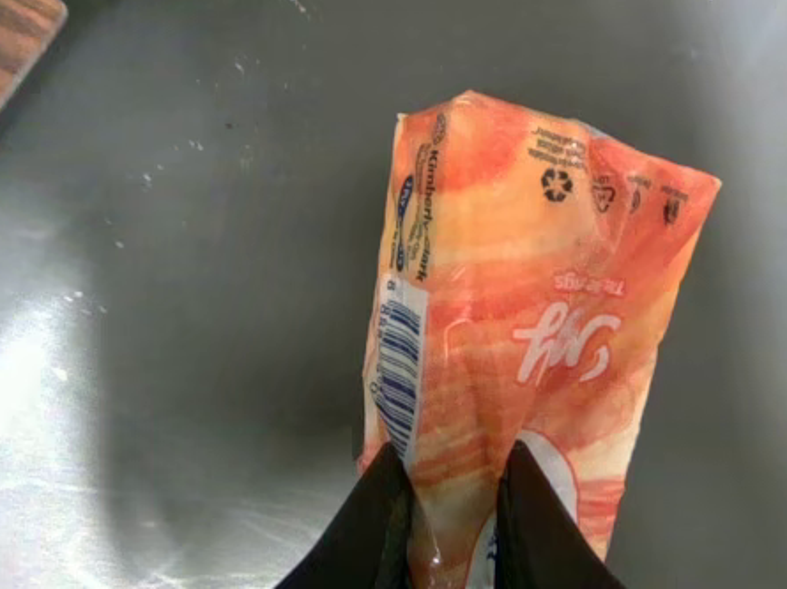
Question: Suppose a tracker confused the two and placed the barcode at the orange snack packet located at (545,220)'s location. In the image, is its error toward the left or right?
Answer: right

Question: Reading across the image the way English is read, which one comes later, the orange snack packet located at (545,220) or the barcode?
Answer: the orange snack packet

